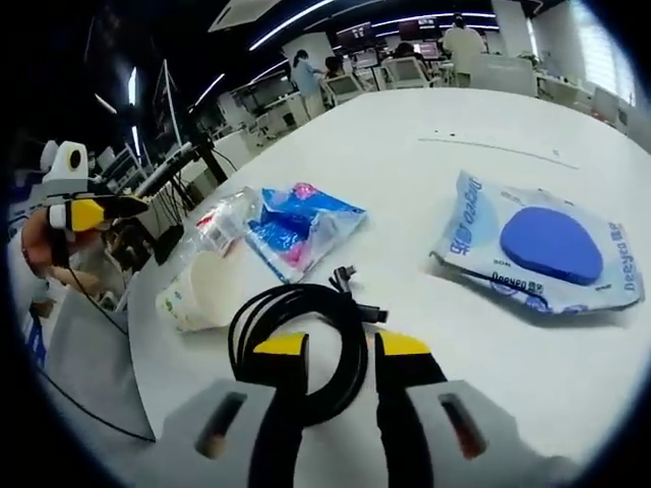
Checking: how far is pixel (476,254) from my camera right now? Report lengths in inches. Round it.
From the lens, pixel (476,254) is about 5 in away.
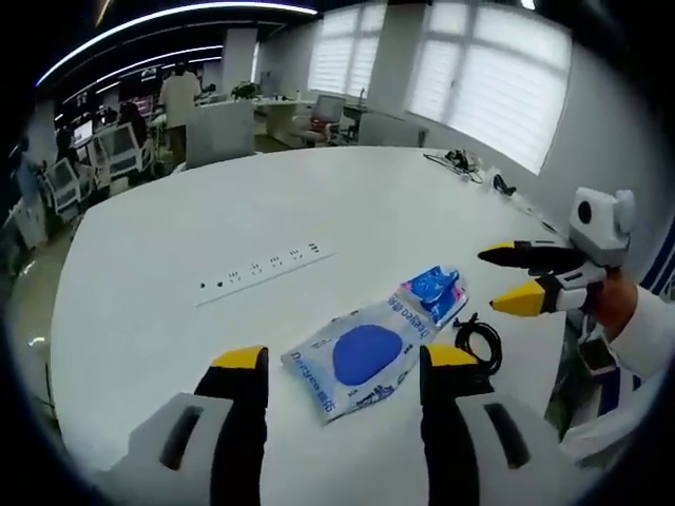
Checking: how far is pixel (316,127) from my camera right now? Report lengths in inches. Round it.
From the lens, pixel (316,127) is about 98 in away.
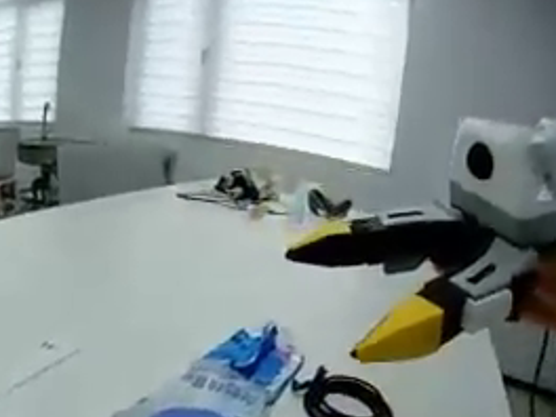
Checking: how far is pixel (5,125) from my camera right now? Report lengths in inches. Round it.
From the lens, pixel (5,125) is about 128 in away.
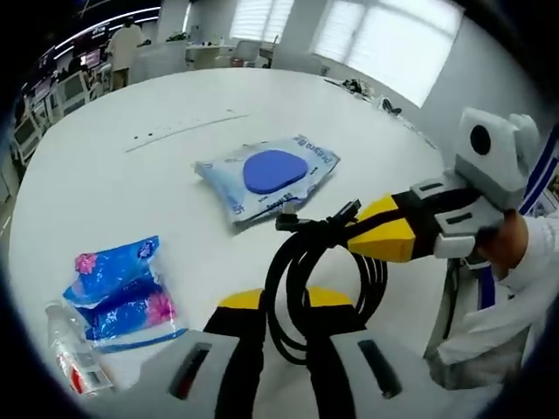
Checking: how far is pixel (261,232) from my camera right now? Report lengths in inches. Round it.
From the lens, pixel (261,232) is about 8 in away.
